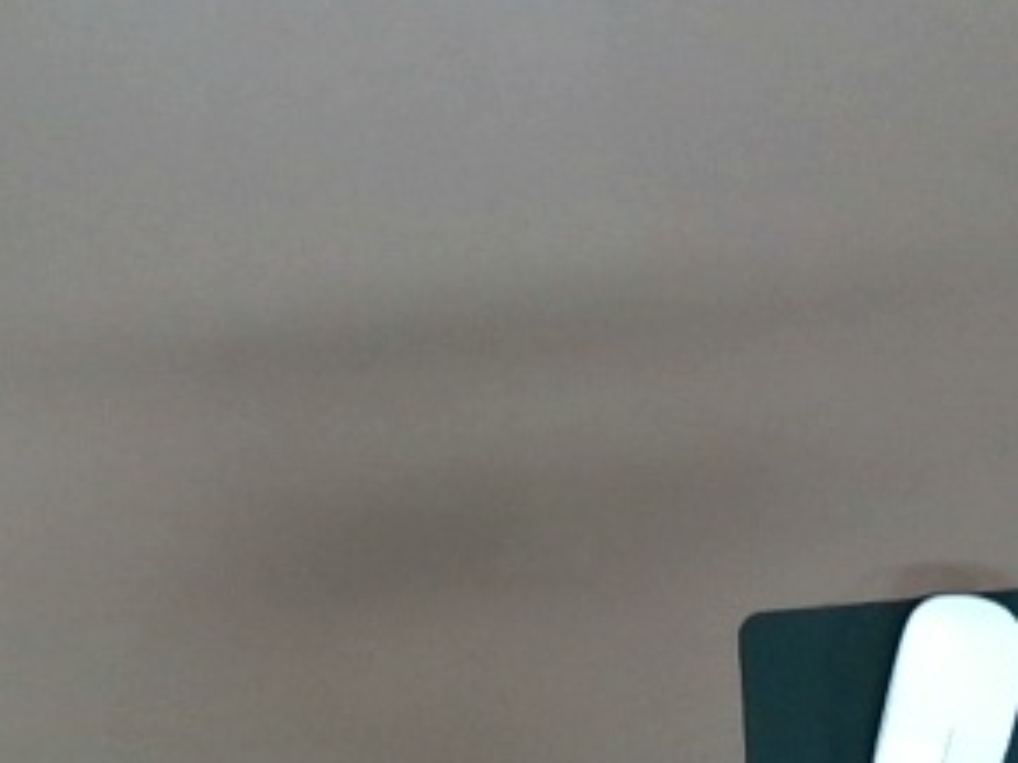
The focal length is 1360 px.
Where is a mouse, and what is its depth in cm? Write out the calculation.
Location: (956, 684)
Edges: (886, 694), (1013, 722)
Size in the image = sqrt((1013 - 886)^2 + (722 - 694)^2) = 130 px
Actual size: about 6.0 cm
Distance = focal length * actual size / size in the image = 1360 * 6.0 / 130 = 62.8 cm
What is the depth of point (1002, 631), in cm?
61.1
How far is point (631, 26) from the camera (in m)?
0.55
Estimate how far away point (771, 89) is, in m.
0.56
